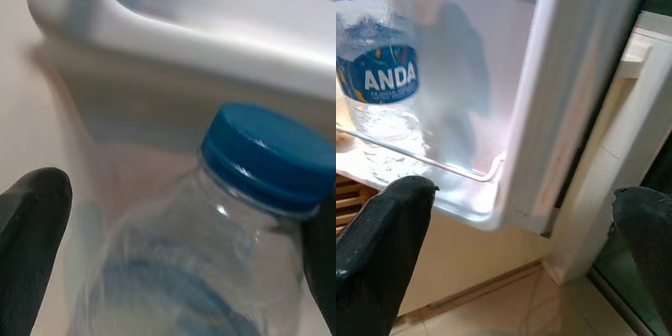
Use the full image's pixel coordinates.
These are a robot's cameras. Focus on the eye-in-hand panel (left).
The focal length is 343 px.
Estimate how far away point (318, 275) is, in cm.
8.1
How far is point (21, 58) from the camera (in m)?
0.118
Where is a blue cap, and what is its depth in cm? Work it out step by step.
Position in the image: (272, 151)
Edges: (211, 124), (330, 190)
Size in the image = √((330 − 211)² + (190 − 124)²) = 136 px
Real size ≈ 2.6 cm
Depth = focal length × real size / size in the image = 343 × 2.6 / 136 = 6.6 cm
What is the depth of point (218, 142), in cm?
6.9
